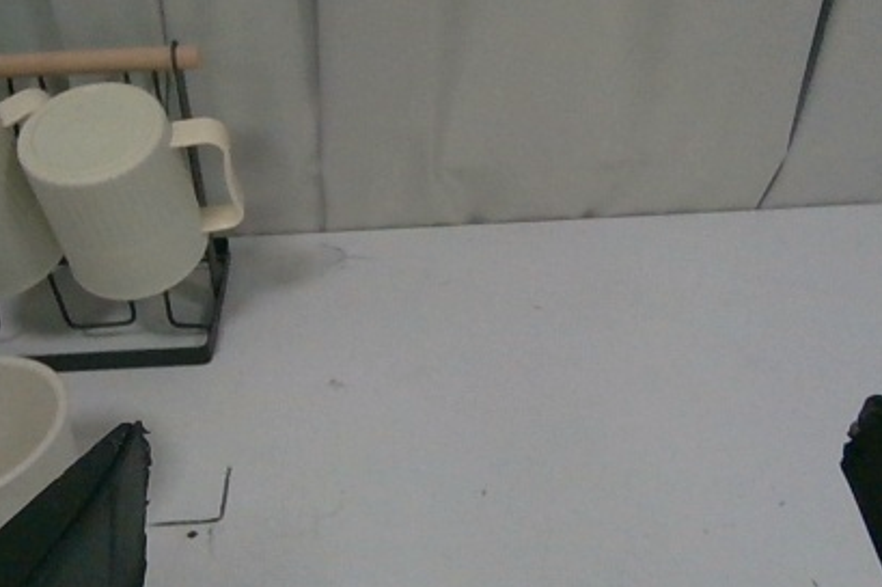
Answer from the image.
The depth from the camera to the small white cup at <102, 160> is 0.421 m.
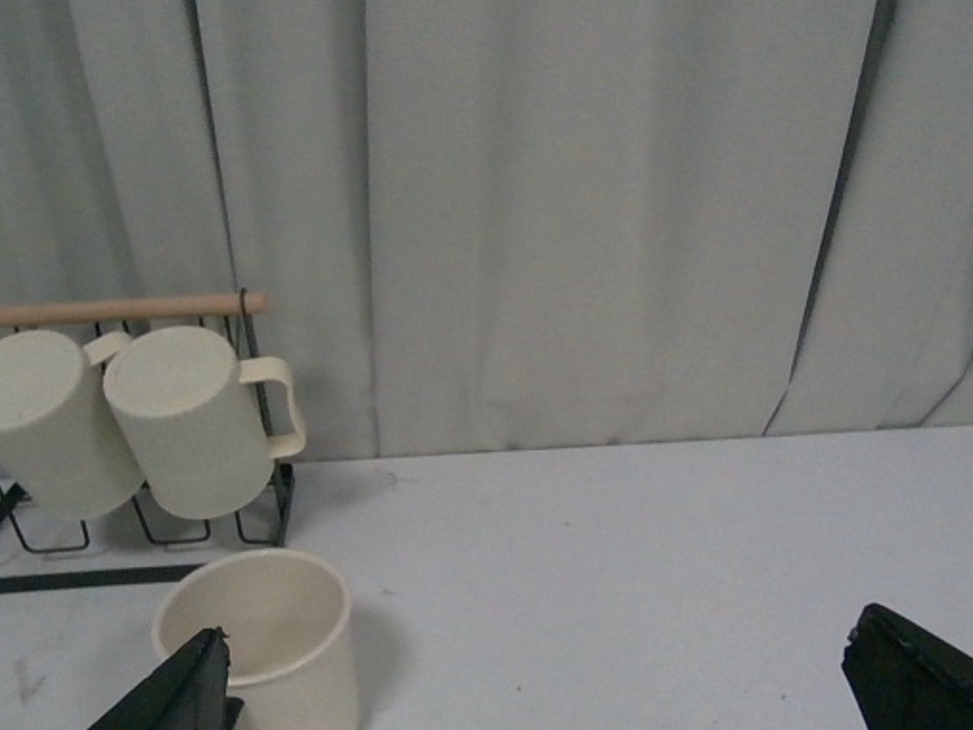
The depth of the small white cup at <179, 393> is 0.421 m.
